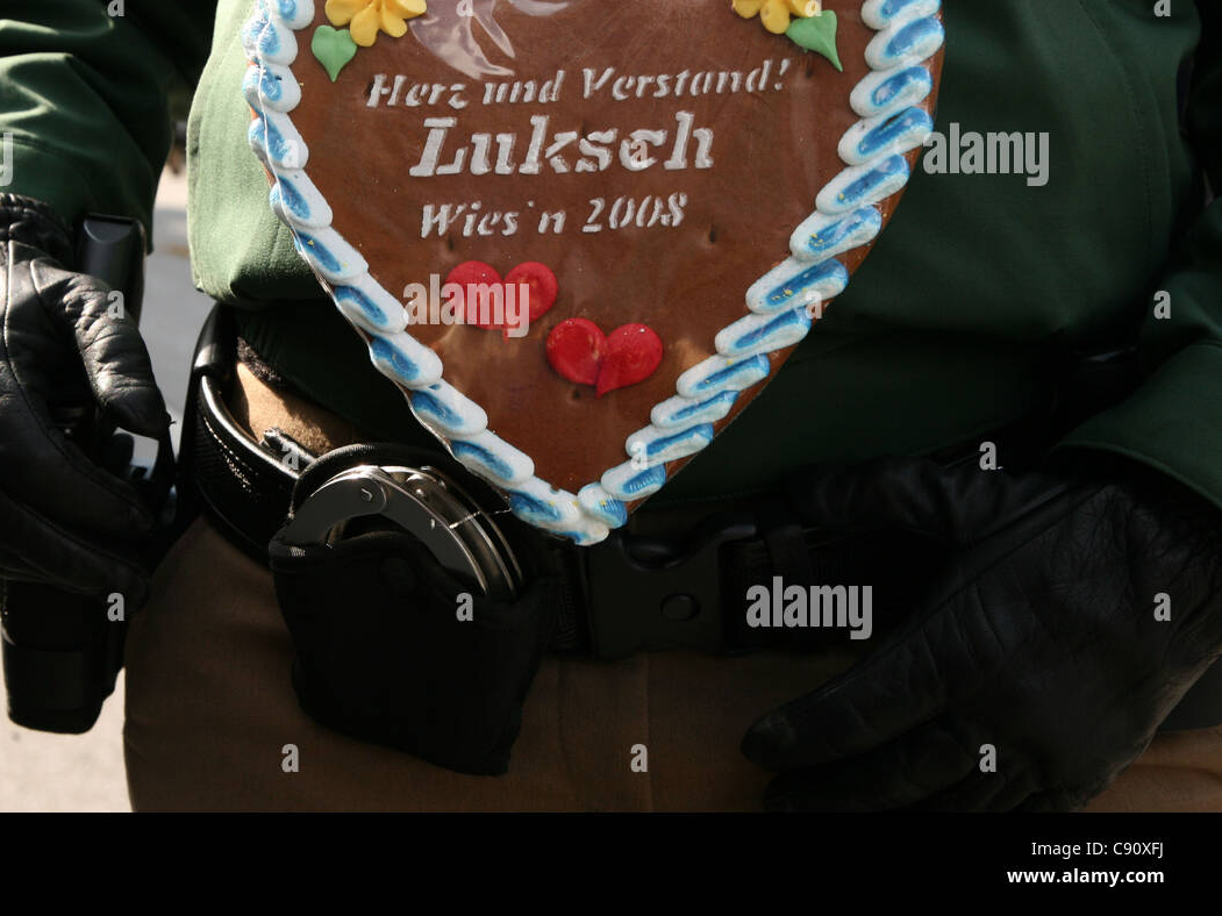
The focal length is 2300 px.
(1) What's larger, the red icing heart at (512, 280) or the belt buckle?
Solution: belt buckle
(2) Compute the depth of the black leather glove at (19, 398) in camera coordinates. (in millimetres) No need to be exact.
Solution: 846
